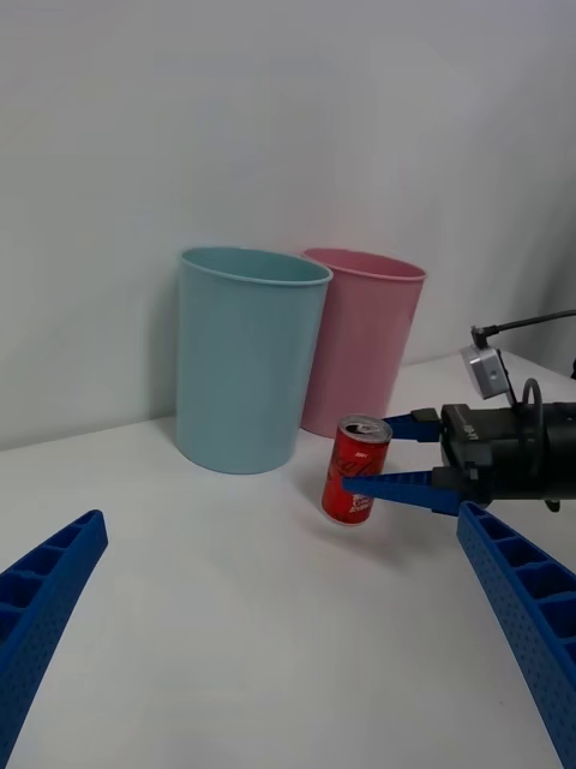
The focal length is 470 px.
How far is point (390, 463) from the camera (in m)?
0.552
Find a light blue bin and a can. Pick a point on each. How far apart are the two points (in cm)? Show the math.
Light blue bin: at (246, 340), depth ≈ 43.3 cm
Can: at (359, 445), depth ≈ 40.2 cm
Offset across the image ≈ 13.5 cm
Depth offset = 43.3 - 40.2 = 3.1 cm
Straight-line distance = √(offset across the image² + depth offset²) = √(13.5² + 3.1²) = 13.9 cm
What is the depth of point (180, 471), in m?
0.490
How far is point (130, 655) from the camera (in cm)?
29.8
